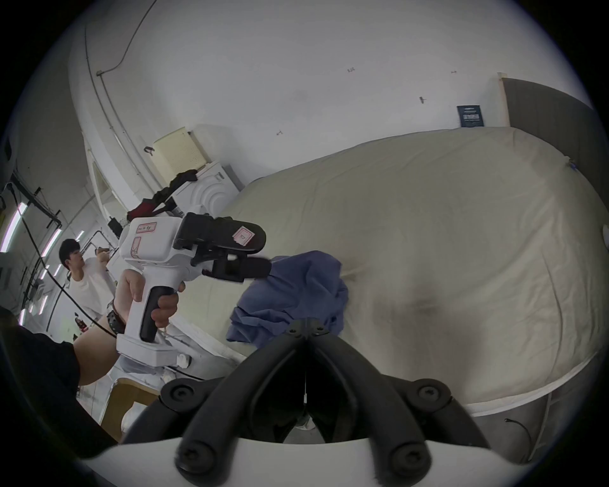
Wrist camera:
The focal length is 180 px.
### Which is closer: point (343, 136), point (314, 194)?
Point (314, 194)

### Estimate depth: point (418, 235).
About 31.7 centimetres

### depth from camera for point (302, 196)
About 69.5 centimetres

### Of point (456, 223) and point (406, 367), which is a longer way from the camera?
Point (456, 223)

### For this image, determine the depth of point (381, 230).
About 37.7 centimetres

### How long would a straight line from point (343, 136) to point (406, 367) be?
About 119.6 centimetres

